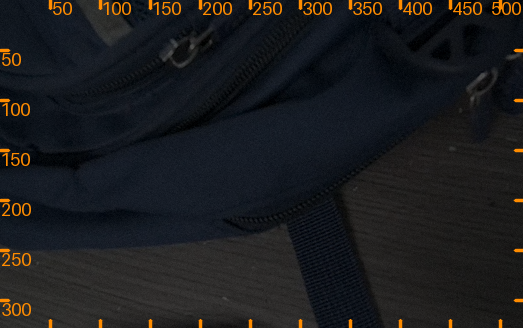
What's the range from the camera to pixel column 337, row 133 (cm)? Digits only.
12
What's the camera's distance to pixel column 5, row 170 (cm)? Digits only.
17
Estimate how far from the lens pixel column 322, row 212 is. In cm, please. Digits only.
17
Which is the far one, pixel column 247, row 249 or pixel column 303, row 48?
pixel column 247, row 249
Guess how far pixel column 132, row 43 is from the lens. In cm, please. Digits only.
14
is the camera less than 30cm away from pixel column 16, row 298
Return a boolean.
True
